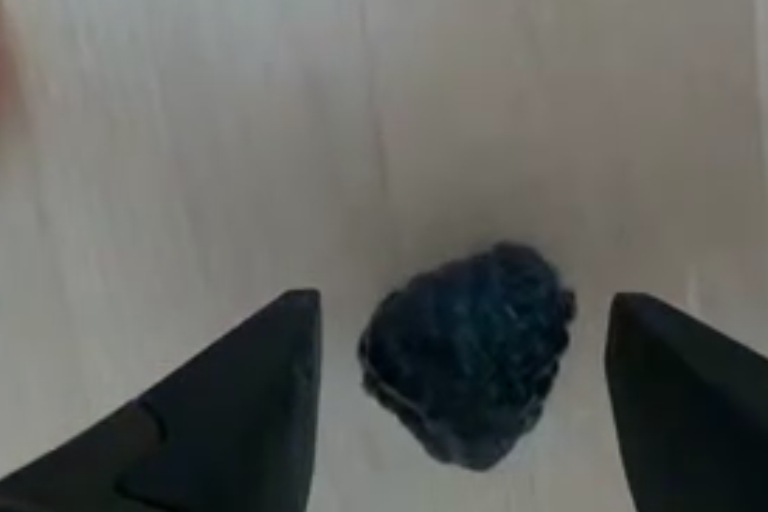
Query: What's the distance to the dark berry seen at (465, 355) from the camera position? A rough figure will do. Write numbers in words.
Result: Eleven centimetres.
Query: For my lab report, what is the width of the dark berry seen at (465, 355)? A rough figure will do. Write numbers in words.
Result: Three centimetres.
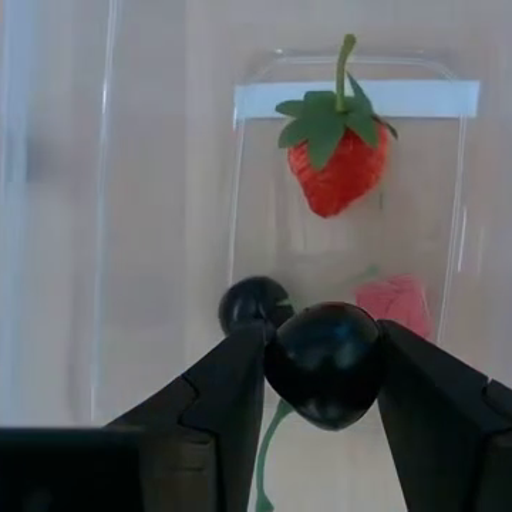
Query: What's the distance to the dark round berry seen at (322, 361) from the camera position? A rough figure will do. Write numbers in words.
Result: Nine centimetres.
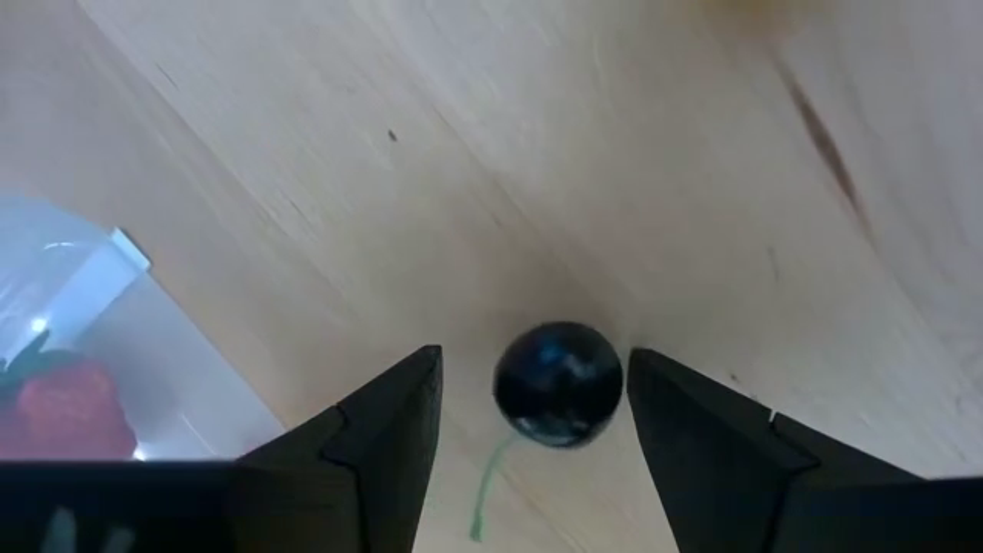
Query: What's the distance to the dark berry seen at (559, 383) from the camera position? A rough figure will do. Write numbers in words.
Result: Nine centimetres.
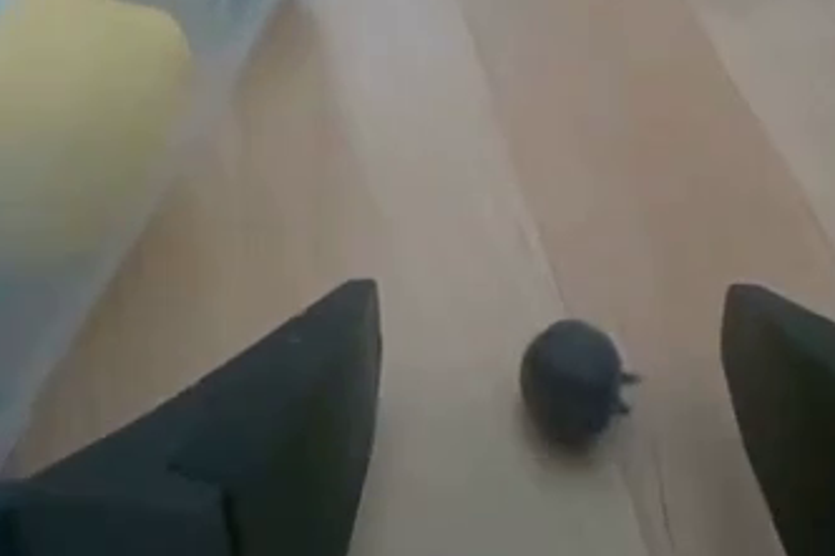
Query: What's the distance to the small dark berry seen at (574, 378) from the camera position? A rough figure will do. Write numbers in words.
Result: Twelve centimetres.
